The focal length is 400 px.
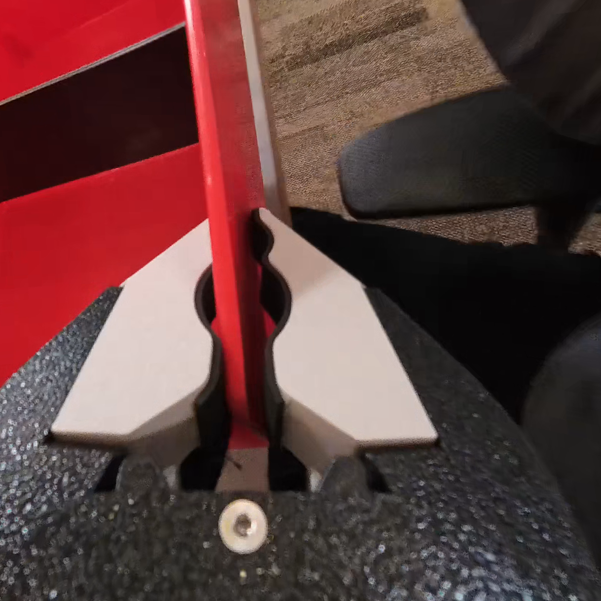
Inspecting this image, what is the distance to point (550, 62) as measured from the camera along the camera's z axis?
229mm

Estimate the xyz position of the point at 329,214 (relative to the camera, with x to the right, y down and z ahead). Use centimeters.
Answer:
(2.8, -10.4, 46.5)

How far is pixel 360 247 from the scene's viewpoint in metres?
0.399

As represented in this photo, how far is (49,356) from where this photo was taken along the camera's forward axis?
0.072 metres

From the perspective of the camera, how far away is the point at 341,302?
3.72 inches

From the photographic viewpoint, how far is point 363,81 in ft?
3.662

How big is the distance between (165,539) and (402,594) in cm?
2.8

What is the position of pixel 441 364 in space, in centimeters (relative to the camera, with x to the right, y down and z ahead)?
(2.6, 1.1, 8.4)

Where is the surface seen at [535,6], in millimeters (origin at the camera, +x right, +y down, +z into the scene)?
(122, -158, 214)

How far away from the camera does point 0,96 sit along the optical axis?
0.772ft

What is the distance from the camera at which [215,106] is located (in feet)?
0.330

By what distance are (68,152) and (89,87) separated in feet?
0.179

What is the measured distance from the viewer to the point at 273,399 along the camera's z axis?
0.245 feet

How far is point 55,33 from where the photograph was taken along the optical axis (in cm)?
23.9

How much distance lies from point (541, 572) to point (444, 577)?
14 mm
